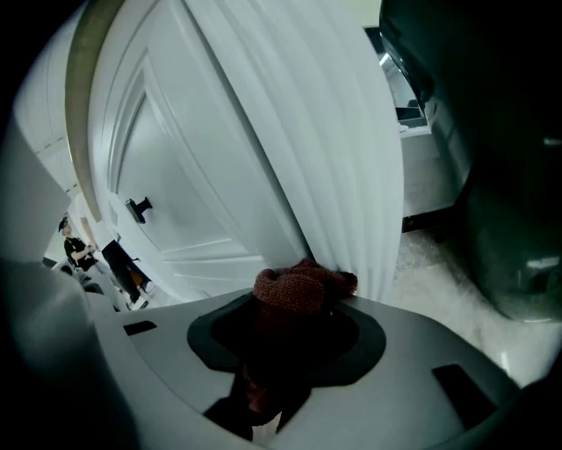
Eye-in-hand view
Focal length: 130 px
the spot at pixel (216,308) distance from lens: 7 cm
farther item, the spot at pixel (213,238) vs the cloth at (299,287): the spot at pixel (213,238)
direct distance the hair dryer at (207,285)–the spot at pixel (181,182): hair dryer not found
